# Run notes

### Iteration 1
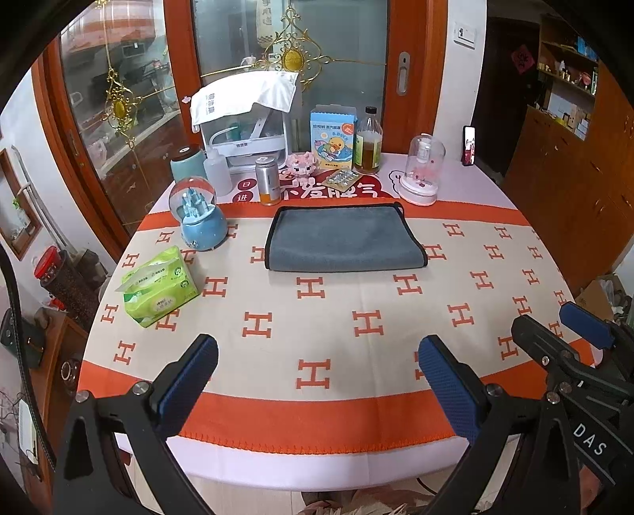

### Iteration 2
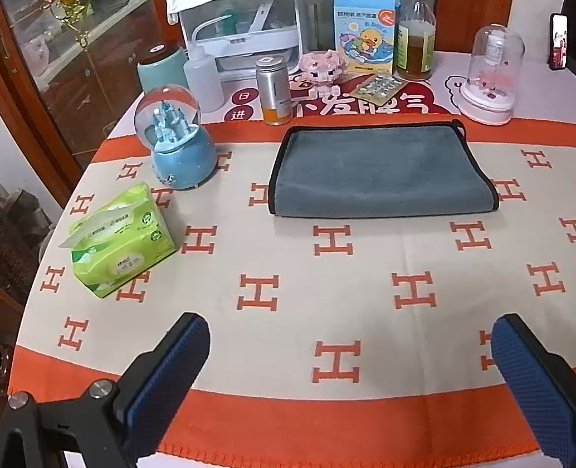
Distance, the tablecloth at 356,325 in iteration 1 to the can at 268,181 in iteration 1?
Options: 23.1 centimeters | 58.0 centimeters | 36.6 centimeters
36.6 centimeters

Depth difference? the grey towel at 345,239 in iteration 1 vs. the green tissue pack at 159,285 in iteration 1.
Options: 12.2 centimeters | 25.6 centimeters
12.2 centimeters

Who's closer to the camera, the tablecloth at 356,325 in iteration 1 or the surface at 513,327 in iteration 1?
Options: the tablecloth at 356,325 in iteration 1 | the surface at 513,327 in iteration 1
the surface at 513,327 in iteration 1

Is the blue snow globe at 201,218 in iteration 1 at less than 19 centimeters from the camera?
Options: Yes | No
No

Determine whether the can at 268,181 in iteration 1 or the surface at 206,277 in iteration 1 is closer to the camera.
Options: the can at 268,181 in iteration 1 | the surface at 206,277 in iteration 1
the surface at 206,277 in iteration 1

